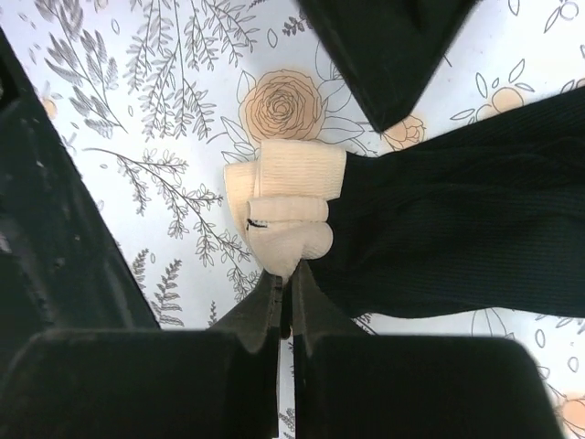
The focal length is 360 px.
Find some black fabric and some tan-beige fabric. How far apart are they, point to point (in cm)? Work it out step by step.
Black fabric: at (460, 221), depth: about 14.1 cm
Tan-beige fabric: at (279, 192), depth: about 15.1 cm
Gap across the image: about 7.3 cm
Depth gap = 15.1 - 14.1 = 1.0 cm
Total distance = sqrt(gap across the image^2 + depth gap^2) = sqrt(7.3^2 + 1.0^2) = 7.4 cm
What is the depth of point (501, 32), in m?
0.150
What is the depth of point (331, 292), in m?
0.154
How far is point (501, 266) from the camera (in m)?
0.133
